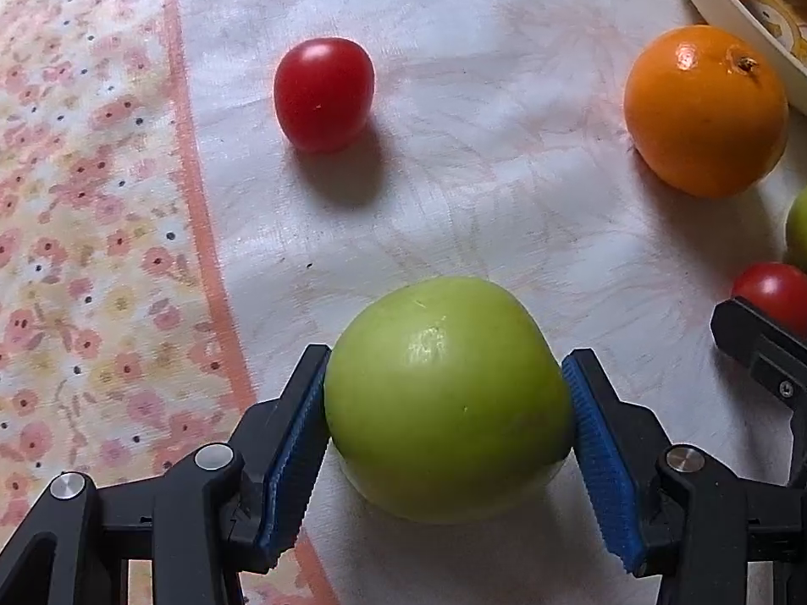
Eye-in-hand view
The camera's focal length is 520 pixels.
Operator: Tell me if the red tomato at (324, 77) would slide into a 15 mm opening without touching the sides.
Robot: no
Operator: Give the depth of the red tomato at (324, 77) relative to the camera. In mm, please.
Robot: 138 mm or so.
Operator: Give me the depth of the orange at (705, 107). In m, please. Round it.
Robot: Close to 0.14 m.
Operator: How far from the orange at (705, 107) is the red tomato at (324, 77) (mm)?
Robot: My estimate is 111 mm.
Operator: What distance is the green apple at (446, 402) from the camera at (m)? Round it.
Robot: 0.08 m.
